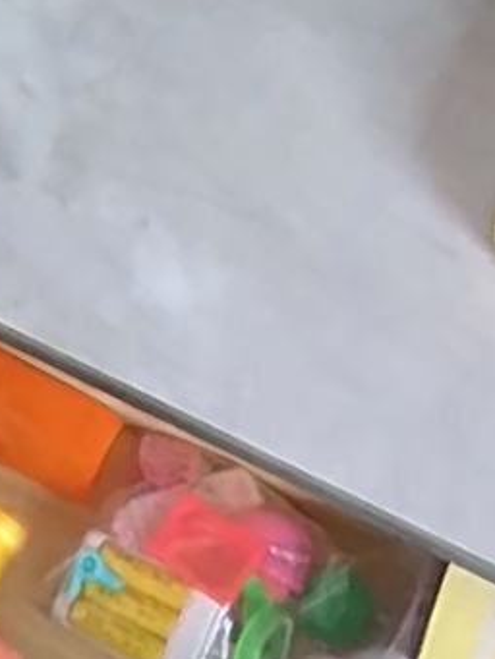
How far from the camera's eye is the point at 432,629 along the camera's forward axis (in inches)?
20.30

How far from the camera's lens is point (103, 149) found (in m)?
0.484

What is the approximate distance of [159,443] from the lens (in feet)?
1.950

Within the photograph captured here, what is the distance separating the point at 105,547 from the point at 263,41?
0.258m

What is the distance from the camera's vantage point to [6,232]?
0.458 metres

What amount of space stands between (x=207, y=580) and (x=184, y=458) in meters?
0.067

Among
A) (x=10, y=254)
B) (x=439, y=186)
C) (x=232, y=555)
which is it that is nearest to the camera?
(x=10, y=254)

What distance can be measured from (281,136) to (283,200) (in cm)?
3.4

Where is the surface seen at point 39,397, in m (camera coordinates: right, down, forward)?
(-0.110, 0.036, 0.597)

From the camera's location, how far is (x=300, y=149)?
0.502 meters

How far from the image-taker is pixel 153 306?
457mm

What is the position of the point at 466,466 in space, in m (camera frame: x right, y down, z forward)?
(0.082, 0.051, 0.445)

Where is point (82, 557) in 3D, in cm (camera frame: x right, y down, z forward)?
(-8.1, 11.0, 55.7)

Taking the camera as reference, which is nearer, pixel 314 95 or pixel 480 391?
pixel 480 391

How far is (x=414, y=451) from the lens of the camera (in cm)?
44.5

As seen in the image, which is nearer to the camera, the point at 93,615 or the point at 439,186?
the point at 439,186

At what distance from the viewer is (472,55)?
1.752 feet

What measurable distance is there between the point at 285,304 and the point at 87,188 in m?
0.097

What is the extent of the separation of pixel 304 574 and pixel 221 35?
0.860 ft

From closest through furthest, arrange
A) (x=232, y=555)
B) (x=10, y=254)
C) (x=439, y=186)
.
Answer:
(x=10, y=254) → (x=439, y=186) → (x=232, y=555)

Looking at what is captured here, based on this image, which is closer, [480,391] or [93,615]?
[480,391]

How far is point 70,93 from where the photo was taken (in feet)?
1.626

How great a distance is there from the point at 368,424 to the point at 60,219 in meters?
0.150
